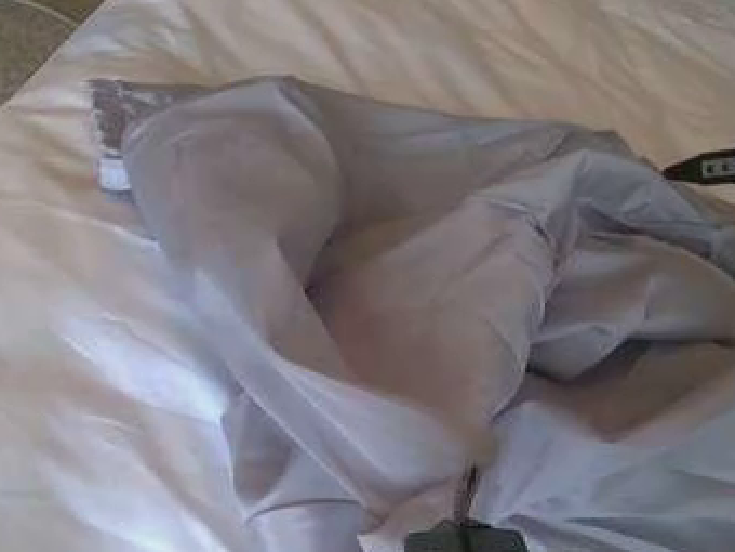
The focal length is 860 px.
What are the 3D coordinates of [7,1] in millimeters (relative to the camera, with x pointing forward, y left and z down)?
(1917, 770, -585)

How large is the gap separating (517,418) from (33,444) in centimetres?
18.3

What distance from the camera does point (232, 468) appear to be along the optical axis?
34.2 cm

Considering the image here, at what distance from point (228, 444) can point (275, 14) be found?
0.459 m

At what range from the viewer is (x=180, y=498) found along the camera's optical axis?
324mm

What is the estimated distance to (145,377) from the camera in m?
0.359

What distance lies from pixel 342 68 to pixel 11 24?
140.9cm

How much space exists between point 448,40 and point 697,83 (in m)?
0.397

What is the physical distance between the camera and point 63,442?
0.318m

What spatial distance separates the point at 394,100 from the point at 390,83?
0.023 metres

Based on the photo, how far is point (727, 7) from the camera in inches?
60.93

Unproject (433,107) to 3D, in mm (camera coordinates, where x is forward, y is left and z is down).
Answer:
(691, -53, -133)

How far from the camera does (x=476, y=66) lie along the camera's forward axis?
77.5 cm

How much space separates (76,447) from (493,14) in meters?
0.744

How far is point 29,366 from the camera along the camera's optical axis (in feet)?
1.106

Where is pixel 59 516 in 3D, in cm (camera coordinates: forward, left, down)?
(29.5, 10.7, 8.3)

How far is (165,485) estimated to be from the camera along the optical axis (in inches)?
12.79

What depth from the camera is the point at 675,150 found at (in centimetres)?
83.2
